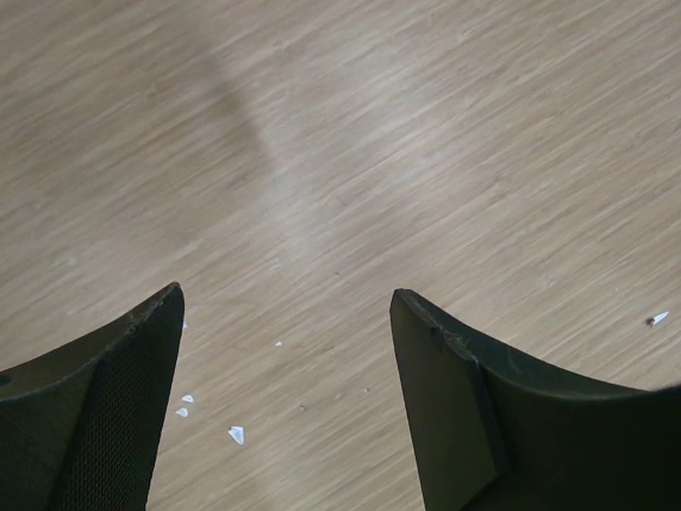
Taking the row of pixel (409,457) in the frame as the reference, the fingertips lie above it.
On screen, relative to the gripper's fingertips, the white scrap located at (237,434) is lower.
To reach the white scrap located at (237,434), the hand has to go left.
